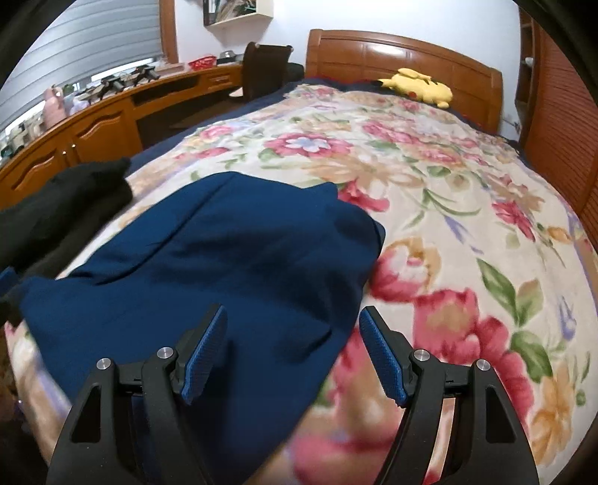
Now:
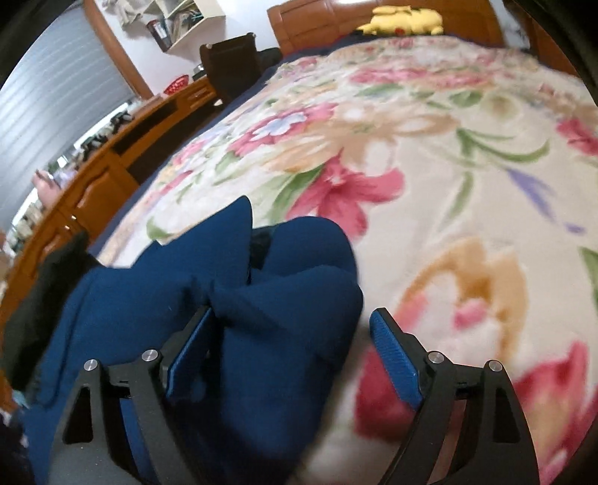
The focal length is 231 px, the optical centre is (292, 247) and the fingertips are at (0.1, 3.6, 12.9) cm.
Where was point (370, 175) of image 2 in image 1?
[372, 197]
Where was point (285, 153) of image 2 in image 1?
[319, 167]
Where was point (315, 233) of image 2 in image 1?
[347, 209]
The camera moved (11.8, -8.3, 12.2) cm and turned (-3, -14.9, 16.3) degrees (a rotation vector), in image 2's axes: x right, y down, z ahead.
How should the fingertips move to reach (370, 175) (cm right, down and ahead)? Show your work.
In image 1: (372, 197)
Lens distortion: small
With the camera's turn undone = (372, 197) rotated by (3, 14.9, -16.3) degrees = (426, 144)
Disparity in x = 426 - 370 = 56 px
Pixels from centre = 426 - 292 = 134 px
Depth = (focal length · move right - pixels from centre · move ahead) / disparity = (231 · 11.8 - 134 · 12.2) / 56 = (2725.8 - 1634.8) / 56 = 1091 / 56 = 19.5 cm
Right of the camera ≈ 7.2 cm
Down from the camera ≈ -6.6 cm
Offset = (right, down, depth) - fingertips = (7.2, -6.6, 19.5) - (0.1, 3.6, 12.9) = (7.1, -10.2, 6.6) cm
Is that point where the fingertips would close? no
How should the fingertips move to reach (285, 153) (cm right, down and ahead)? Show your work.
In image 1: (319, 167)
Lens distortion: small
With the camera's turn undone = (319, 167) rotated by (3, 14.9, -16.3) degrees = (356, 135)
Disparity in x = 356 - 285 = 71 px
Pixels from centre = 356 - 292 = 64 px
Depth = (focal length · move right - pixels from centre · move ahead) / disparity = (231 · 11.8 - 64 · 12.2) / 71 = (2725.8 - 780.8) / 71 = 1945 / 71 = 27.4 cm
Right of the camera ≈ -0.9 cm
Down from the camera ≈ -11.9 cm
Offset = (right, down, depth) - fingertips = (-0.9, -11.9, 27.4) - (0.1, 3.6, 12.9) = (-1.0, -15.5, 14.5) cm
Is that point where the fingertips would close? no
